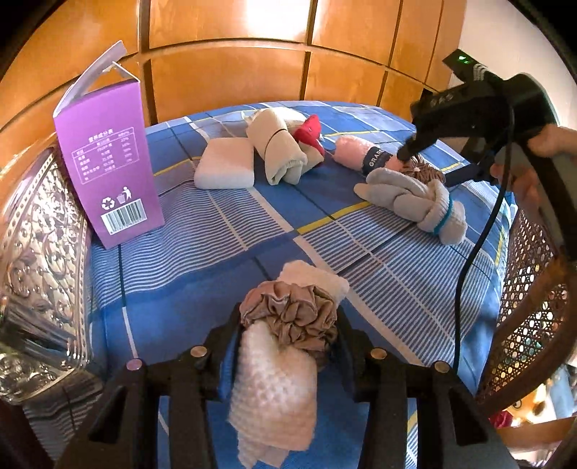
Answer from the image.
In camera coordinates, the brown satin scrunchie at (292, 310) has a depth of 3.8 in.
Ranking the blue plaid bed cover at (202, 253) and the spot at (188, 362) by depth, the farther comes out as the blue plaid bed cover at (202, 253).
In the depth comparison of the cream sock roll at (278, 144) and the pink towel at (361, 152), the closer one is the cream sock roll.
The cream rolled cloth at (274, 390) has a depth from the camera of 3.0 in.
